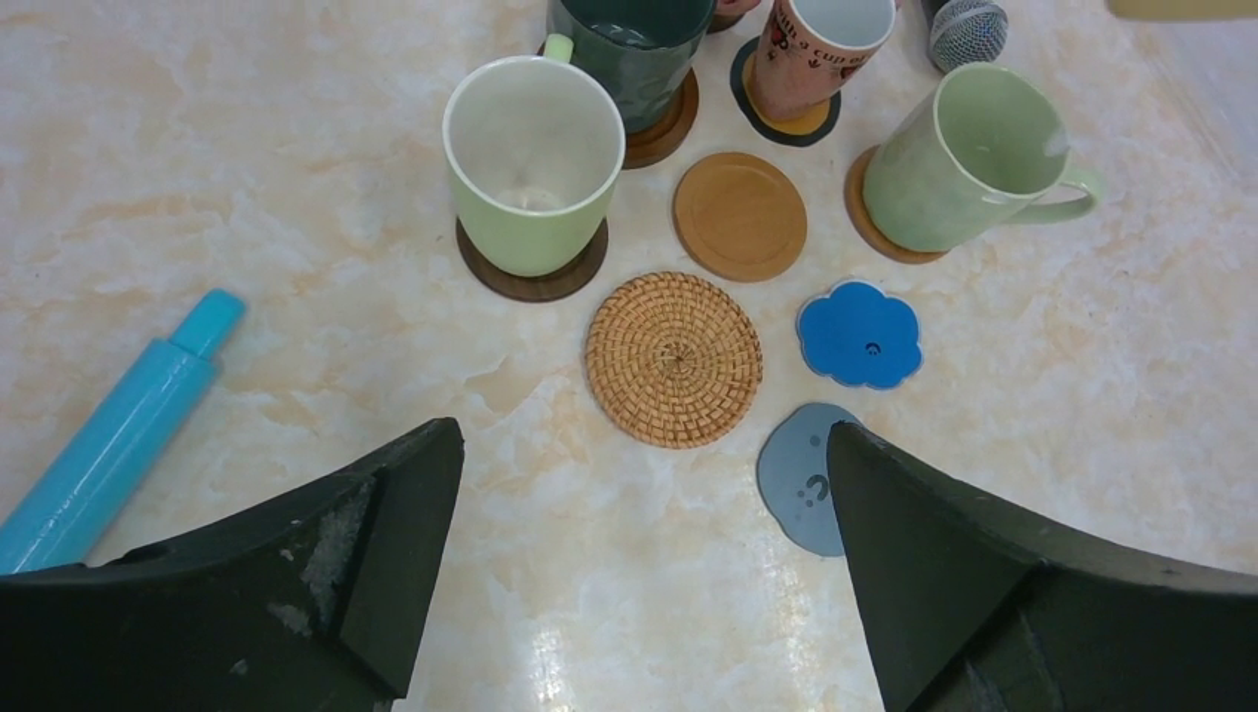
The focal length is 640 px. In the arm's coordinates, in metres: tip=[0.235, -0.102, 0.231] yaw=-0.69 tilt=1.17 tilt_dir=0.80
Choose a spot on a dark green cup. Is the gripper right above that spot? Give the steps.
Dark green cup: pixel (635, 36)
Where the gripper would land: (563, 501)
Offset right in the picture ≈ 0.021 m
Offset up in the picture ≈ 0.232 m
Picture right, in the arm's axes = (cos(yaw), sin(yaw)) = (cos(-0.69), sin(-0.69)) = (0.771, -0.637)
Picture up, in the arm's axes = (-sin(yaw), cos(yaw)) = (0.637, 0.771)
Move = offset right × picture right + offset up × picture up = 0.021 × (0.771, -0.637) + 0.232 × (0.637, 0.771) = (0.164, 0.165) m
Goal = tip + move = (0.235, -0.102) + (0.164, 0.165) = (0.399, 0.063) m
Length of the move = √(0.164² + 0.165²) = 0.233 m
Lined up (within 0.02 m)? 0.233 ≥ 0.02, so no
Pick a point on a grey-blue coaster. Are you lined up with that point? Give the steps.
Grey-blue coaster: pixel (792, 481)
Where the gripper would land: (563, 501)
Offset right in the picture ≈ 0.135 m
Offset up in the picture ≈ 0.014 m
Picture right, in the arm's axes = (cos(yaw), sin(yaw)) = (cos(-0.69), sin(-0.69)) = (0.771, -0.637)
Picture up, in the arm's axes = (-sin(yaw), cos(yaw)) = (0.637, 0.771)
Move = offset right × picture right + offset up × picture up = 0.135 × (0.771, -0.637) + 0.014 × (0.637, 0.771) = (0.113, -0.075) m
Goal = tip + move = (0.235, -0.102) + (0.113, -0.075) = (0.348, -0.177) m
Length of the move = √(0.113² + (-0.075)²) = 0.136 m
Lined up (within 0.02 m)? 0.136 ≥ 0.02, so no
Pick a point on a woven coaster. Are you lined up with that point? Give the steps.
Woven coaster: pixel (674, 367)
Where the gripper would land: (563, 501)
Offset right in the picture ≈ 0.062 m
Offset up in the picture ≈ 0.079 m
Picture right, in the arm's axes = (cos(yaw), sin(yaw)) = (cos(-0.69), sin(-0.69)) = (0.771, -0.637)
Picture up, in the arm's axes = (-sin(yaw), cos(yaw)) = (0.637, 0.771)
Move = offset right × picture right + offset up × picture up = 0.062 × (0.771, -0.637) + 0.079 × (0.637, 0.771) = (0.098, 0.021) m
Goal = tip + move = (0.235, -0.102) + (0.098, 0.021) = (0.333, -0.081) m
Length of the move = √(0.098² + 0.021²) = 0.100 m
Lined up (within 0.02 m)? 0.100 ≥ 0.02, so no
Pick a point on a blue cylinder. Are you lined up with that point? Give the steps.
Blue cylinder: pixel (67, 511)
Where the gripper would land: (563, 501)
Offset right in the picture ≈ -0.223 m
Offset up in the picture ≈ -0.011 m
Picture right, in the arm's axes = (cos(yaw), sin(yaw)) = (cos(-0.69), sin(-0.69)) = (0.771, -0.637)
Picture up, in the arm's axes = (-sin(yaw), cos(yaw)) = (0.637, 0.771)
Move = offset right × picture right + offset up × picture up = -0.223 × (0.771, -0.637) + (-0.011) × (0.637, 0.771) = (-0.179, 0.134) m
Goal = tip + move = (0.235, -0.102) + (-0.179, 0.134) = (0.056, 0.032) m
Length of the move = √((-0.179)² + 0.134²) = 0.224 m
Lined up (within 0.02 m)? 0.224 ≥ 0.02, so no
